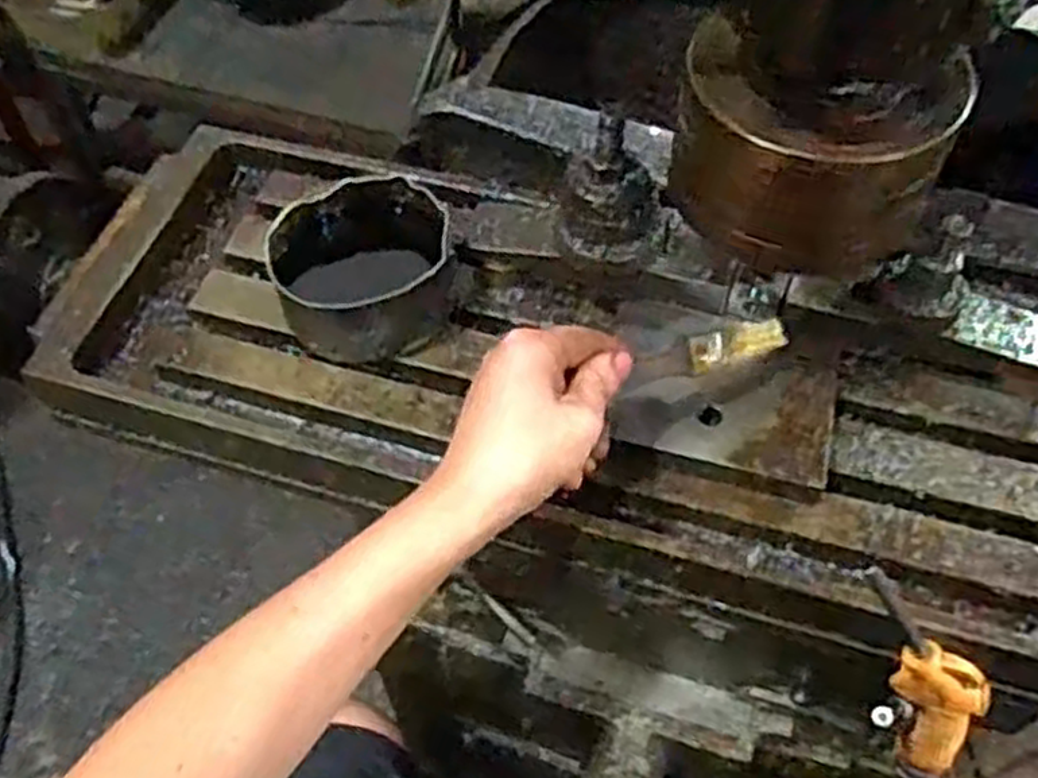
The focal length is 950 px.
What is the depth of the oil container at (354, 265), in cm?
58.1
